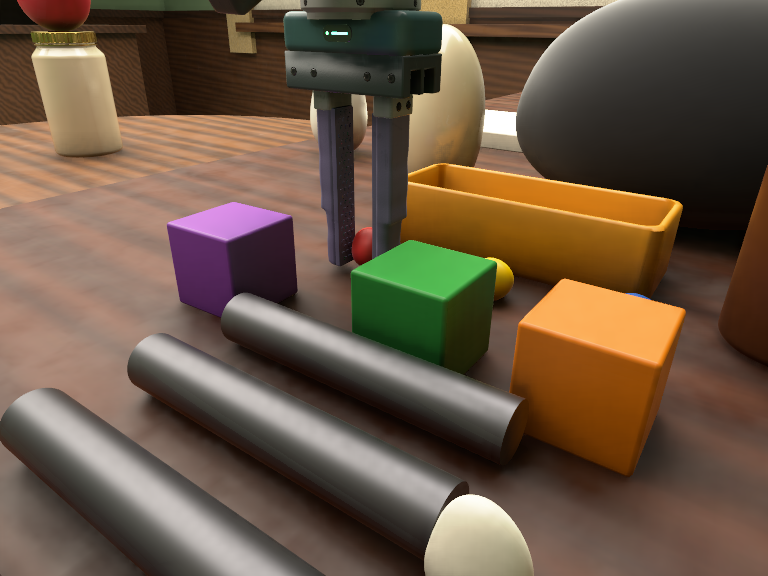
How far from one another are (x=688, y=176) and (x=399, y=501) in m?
0.325

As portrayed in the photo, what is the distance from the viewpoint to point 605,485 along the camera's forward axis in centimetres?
19.6

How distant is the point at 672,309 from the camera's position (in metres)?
0.211

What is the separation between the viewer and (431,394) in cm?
20.7

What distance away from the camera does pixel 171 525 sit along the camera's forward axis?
5.86 inches

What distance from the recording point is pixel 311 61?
29.7 centimetres

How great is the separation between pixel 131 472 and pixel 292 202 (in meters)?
0.364

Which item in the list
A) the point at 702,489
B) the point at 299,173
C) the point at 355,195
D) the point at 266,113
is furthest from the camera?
the point at 266,113

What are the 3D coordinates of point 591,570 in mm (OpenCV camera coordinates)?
(63, 86, 165)

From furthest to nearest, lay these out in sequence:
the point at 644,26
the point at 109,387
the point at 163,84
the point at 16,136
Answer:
the point at 163,84 → the point at 16,136 → the point at 644,26 → the point at 109,387

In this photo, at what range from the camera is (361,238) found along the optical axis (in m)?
0.347

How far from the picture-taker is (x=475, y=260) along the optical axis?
25.4 cm

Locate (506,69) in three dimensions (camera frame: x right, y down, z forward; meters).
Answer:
(0.663, -1.182, 2.933)

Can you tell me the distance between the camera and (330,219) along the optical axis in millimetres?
345

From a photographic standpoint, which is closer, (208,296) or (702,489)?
(702,489)

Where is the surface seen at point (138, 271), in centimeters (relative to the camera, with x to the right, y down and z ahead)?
(-16.3, -1.1, 36.1)

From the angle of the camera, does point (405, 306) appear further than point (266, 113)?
No

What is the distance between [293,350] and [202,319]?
0.086m

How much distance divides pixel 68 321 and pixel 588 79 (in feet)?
1.253

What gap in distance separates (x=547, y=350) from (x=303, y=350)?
4.10 inches

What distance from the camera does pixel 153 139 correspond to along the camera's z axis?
3.267ft

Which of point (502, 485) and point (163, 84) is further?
point (163, 84)

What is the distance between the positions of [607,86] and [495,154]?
30.8 centimetres
